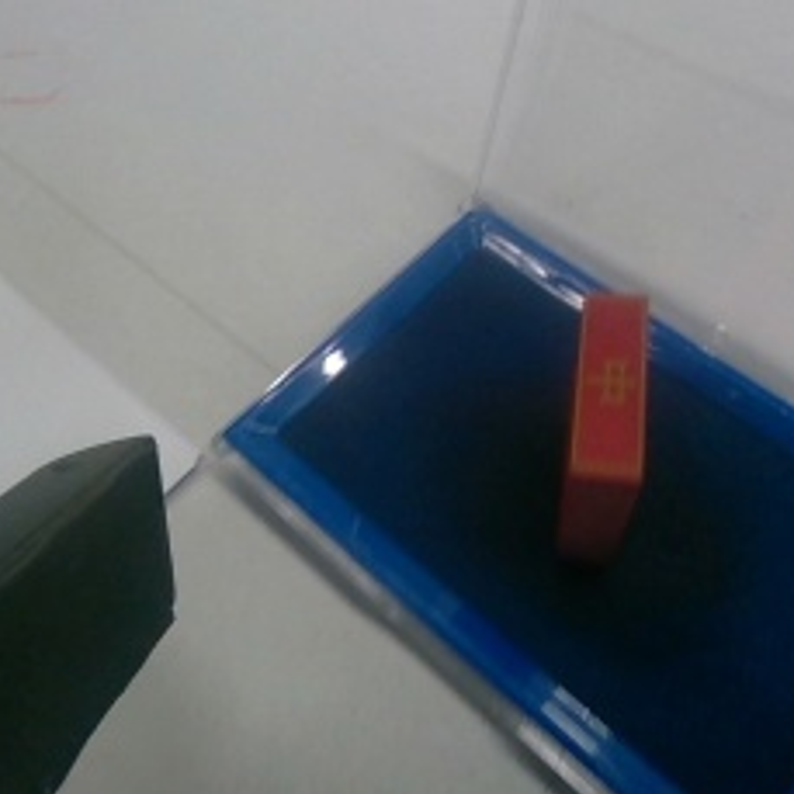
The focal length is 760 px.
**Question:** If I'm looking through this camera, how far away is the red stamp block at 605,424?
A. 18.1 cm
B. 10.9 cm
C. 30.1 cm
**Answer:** B

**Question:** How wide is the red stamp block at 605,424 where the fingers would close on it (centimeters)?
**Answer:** 1.1 cm.

